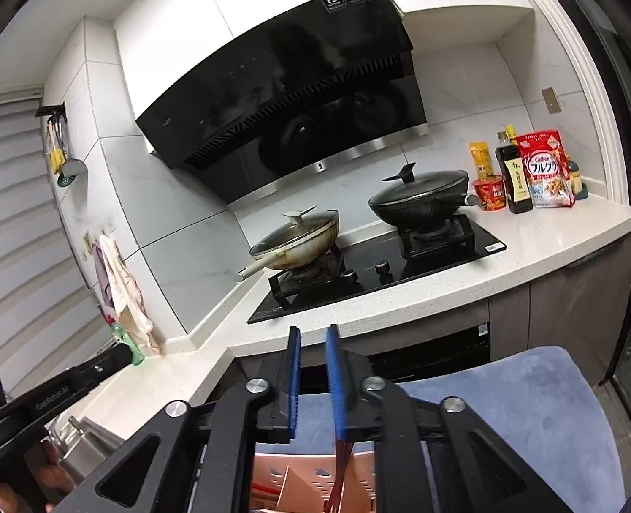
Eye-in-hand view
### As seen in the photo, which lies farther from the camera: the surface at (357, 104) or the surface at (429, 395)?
The surface at (357, 104)

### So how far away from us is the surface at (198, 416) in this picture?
Approx. 6.4 centimetres

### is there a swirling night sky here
No

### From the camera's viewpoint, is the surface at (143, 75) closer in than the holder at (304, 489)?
No

